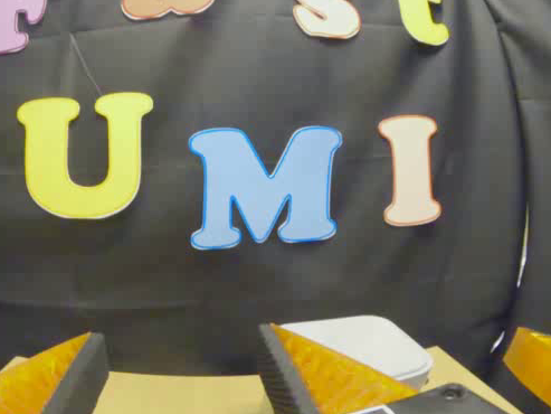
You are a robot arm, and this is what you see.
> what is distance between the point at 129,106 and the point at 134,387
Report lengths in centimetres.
Approx. 77 centimeters.
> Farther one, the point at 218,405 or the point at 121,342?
The point at 121,342.
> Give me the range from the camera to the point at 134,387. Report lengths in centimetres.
Approx. 71 centimeters.
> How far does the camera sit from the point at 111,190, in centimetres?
Approx. 75 centimeters.
